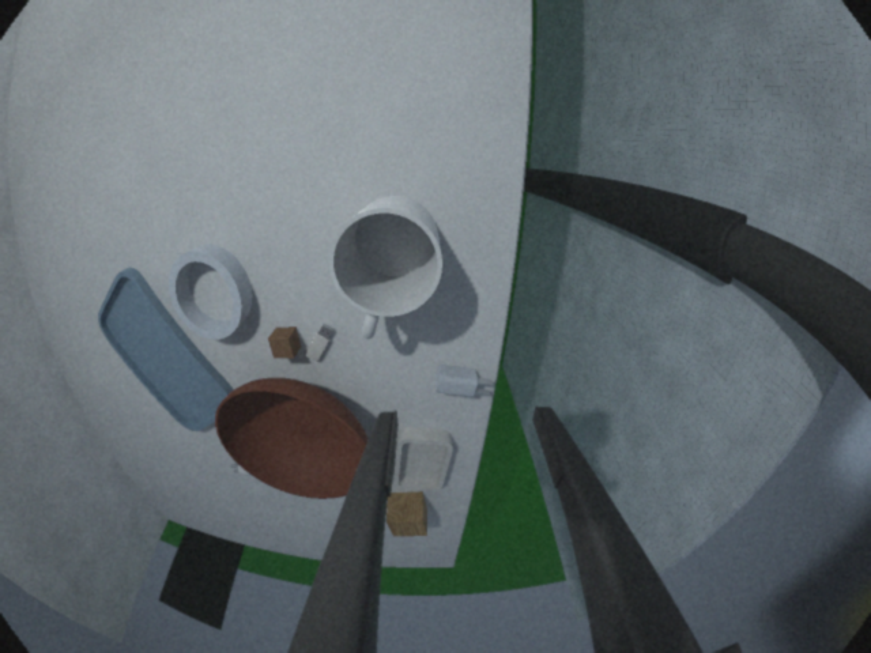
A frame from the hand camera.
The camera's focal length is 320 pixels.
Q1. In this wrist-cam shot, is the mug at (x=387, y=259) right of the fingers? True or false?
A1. False.

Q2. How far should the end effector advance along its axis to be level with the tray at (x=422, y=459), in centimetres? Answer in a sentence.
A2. The gripper's remaining advance to be level with the tray at (x=422, y=459) is 18.7 cm.

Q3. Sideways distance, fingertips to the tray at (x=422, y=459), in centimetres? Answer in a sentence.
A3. Compared with the fingertips, the tray at (x=422, y=459) sits off to the side by 2.7 cm to the left.

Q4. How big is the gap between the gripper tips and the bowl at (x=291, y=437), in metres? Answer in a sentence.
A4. Distance from the claw tips to the bowl at (x=291, y=437) is estimated at 0.347 m.

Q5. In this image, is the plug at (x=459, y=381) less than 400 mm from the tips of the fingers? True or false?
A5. True.

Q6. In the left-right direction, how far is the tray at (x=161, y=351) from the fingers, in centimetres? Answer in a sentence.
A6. The TCP must translate sideways to align with the tray at (x=161, y=351), by 36.8 cm to the left.

